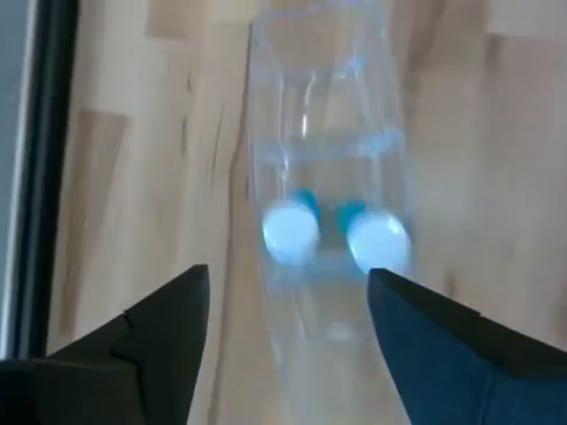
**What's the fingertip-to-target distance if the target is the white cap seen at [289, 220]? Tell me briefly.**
About 0.083 m.

